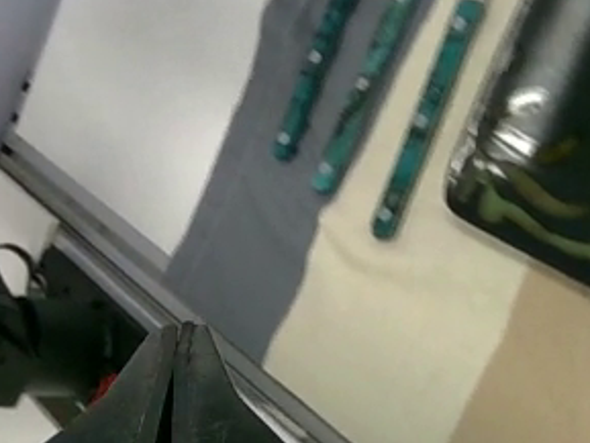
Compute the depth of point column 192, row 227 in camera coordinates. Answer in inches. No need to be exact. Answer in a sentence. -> Along the camera's viewing axis, point column 192, row 227 is 19 inches out.
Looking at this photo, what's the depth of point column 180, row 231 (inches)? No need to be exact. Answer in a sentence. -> Measured from the camera, point column 180, row 231 is 19 inches away.
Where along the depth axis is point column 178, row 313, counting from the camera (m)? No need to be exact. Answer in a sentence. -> From the viewpoint of this photo, point column 178, row 313 is 0.48 metres away.
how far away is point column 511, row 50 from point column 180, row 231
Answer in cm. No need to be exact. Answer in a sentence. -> In the real scene, point column 180, row 231 and point column 511, row 50 are separated by 23 centimetres, point to point.
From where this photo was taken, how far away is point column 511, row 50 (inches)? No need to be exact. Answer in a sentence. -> Point column 511, row 50 is at a depth of 14 inches.
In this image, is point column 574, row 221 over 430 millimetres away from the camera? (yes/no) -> No.
